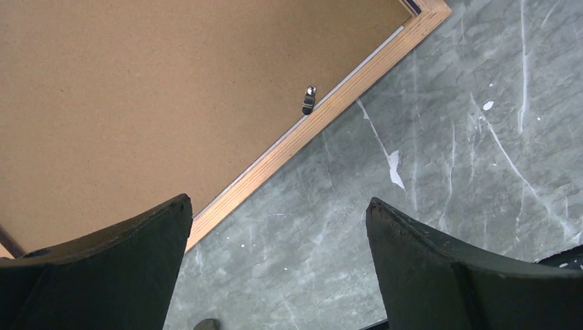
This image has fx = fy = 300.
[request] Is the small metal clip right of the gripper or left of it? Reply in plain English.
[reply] My answer: right.
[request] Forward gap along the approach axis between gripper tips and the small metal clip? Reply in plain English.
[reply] Around 11.1 cm forward.
